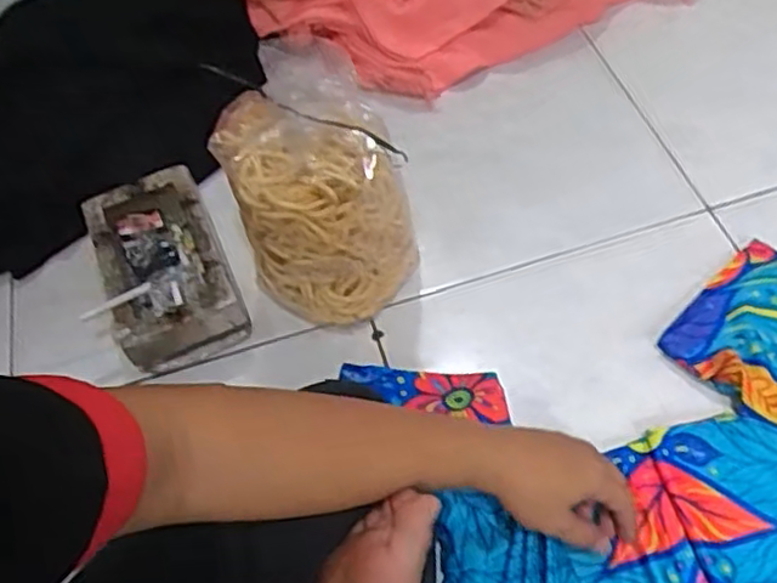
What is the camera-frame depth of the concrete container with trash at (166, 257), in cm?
88.4
